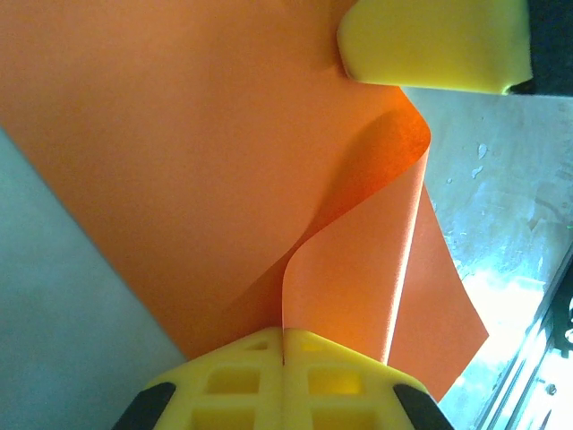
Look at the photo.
Query: Guess how far the surface at (146, 181) is from the lens.
Result: 0.069m
Query: What's the depth to the surface at (551, 237)?
Result: 0.246m
Query: Estimate how far from the lens the surface at (305, 116) is.
Result: 0.092m
Query: depth from camera for the surface at (352, 175)
Result: 0.105m
Query: From the camera, how far is the surface at (78, 259)?
Result: 0.064m
Query: Tell me how far into the scene the surface at (199, 358) sits, measured from the camera.
Result: 0.074m
